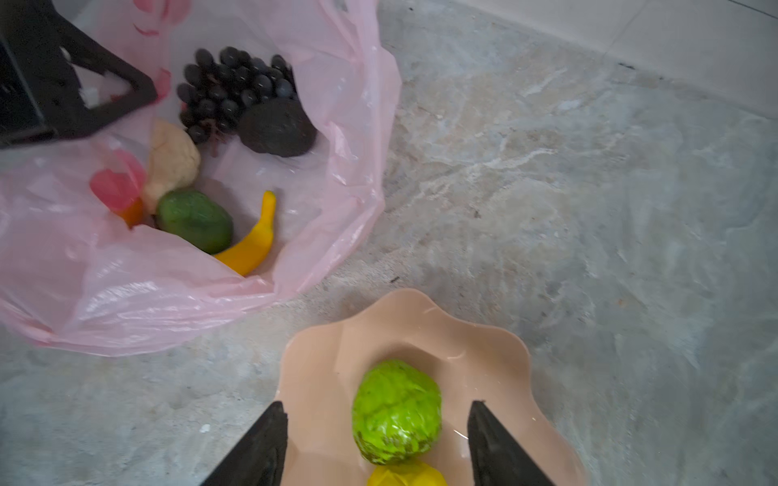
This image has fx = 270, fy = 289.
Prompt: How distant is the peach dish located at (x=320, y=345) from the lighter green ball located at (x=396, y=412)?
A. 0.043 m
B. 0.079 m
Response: B. 0.079 m

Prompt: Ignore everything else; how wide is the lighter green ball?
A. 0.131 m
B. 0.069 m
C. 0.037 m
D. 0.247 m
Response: B. 0.069 m

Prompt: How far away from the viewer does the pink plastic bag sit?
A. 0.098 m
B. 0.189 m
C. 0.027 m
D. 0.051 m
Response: B. 0.189 m

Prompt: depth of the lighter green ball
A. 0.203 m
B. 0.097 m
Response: A. 0.203 m

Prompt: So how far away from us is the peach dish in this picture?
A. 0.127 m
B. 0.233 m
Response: B. 0.233 m

